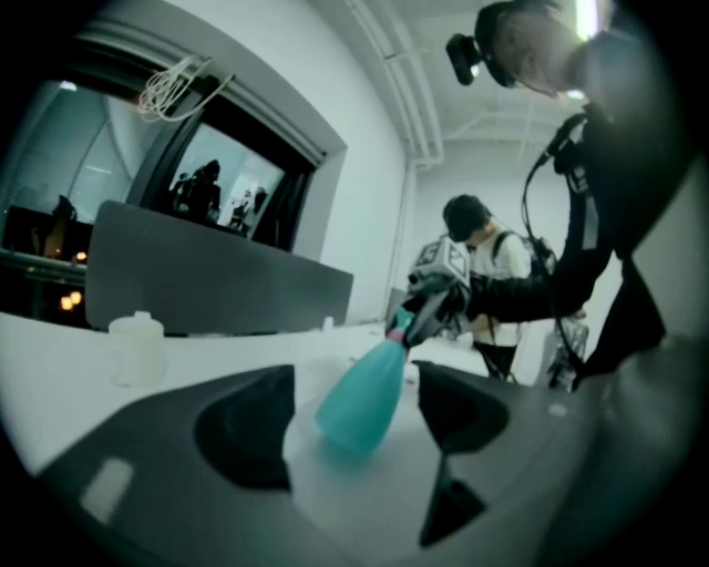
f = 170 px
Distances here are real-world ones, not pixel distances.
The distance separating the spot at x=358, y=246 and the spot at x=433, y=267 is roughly 34.8 inches.
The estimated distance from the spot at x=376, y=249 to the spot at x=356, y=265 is 13.1 inches.
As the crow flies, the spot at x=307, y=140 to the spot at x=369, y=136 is 20.5 inches.
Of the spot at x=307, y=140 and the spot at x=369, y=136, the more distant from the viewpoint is the spot at x=369, y=136.
